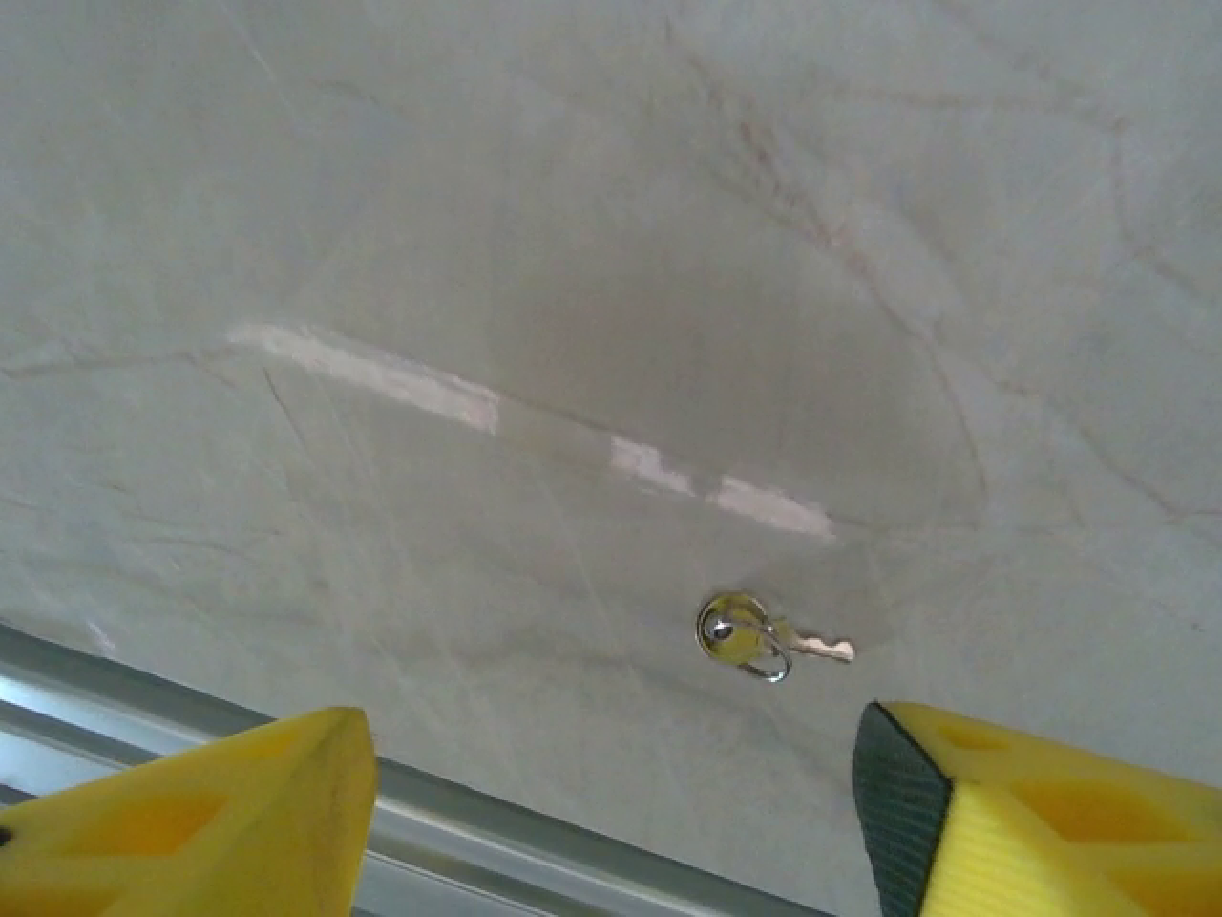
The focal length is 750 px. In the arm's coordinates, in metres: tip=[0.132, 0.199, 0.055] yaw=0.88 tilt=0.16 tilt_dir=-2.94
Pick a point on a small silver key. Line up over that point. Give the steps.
Small silver key: at (768, 637)
Spot straight below the gripper: (645, 556)
Offset right in the image ≈ 0.023 m
Offset up in the image ≈ -0.016 m
Image right, in the arm's axes = (cos(yaw), sin(yaw)) = (cos(0.88), sin(0.88)) = (0.637, 0.771)
Image up, in the arm's axes = (-sin(yaw), cos(yaw)) = (-0.771, 0.637)
Move = offset right · image right + offset up · image up = 0.023 · (0.637, 0.771) + (-0.016) · (-0.771, 0.637) = (0.027, 0.008) m
New position = tip + move = (0.132, 0.199) + (0.027, 0.008) = (0.159, 0.207) m
Length of the move = √(0.027² + 0.008²) = 0.028 m
Already lined up (within 0.02 m)? 0.028 ≥ 0.02, so no
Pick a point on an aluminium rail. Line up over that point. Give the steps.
Aluminium rail: at (480, 841)
Spot straight below the gripper: (645, 556)
Offset right in the image ≈ -0.037 m
Offset up in the image ≈ -0.075 m
Image right, in the arm's axes = (cos(yaw), sin(yaw)) = (cos(0.88), sin(0.88)) = (0.637, 0.771)
Image up, in the arm's axes = (-sin(yaw), cos(yaw)) = (-0.771, 0.637)
Move = offset right · image right + offset up · image up = -0.037 · (0.637, 0.771) + (-0.075) · (-0.771, 0.637) = (0.034, -0.076) m
New position = tip + move = (0.132, 0.199) + (0.034, -0.076) = (0.166, 0.123) m
Length of the move = √(0.034² + (-0.076)²) = 0.083 m
Already lined up (within 0.02 m)? 0.083 ≥ 0.02, so no
